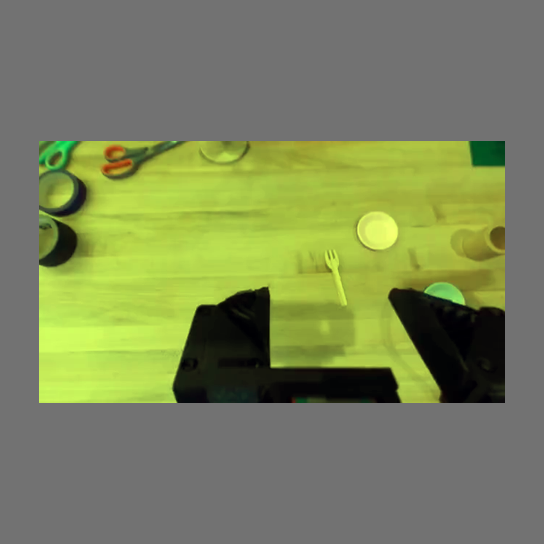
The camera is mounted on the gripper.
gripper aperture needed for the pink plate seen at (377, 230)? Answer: 81 millimeters
